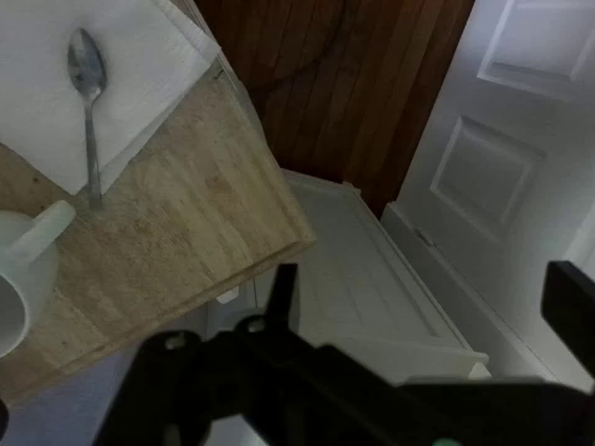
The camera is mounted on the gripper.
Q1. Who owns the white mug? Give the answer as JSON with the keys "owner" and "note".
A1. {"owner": null, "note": "The photo does not show who owns the mug."}

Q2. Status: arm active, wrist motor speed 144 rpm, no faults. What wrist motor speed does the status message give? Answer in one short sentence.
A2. The wrist motor speed is 144 rpm.

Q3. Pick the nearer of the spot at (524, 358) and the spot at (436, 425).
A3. spot at (436, 425)

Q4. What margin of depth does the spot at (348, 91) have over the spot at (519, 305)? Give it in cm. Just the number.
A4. 46.3

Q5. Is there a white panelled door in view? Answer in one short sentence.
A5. Yes, there is a white panelled door in view.

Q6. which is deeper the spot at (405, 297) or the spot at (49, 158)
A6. spot at (405, 297)

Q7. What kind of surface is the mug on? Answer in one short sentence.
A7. The mug is on a light brown wooden surface.

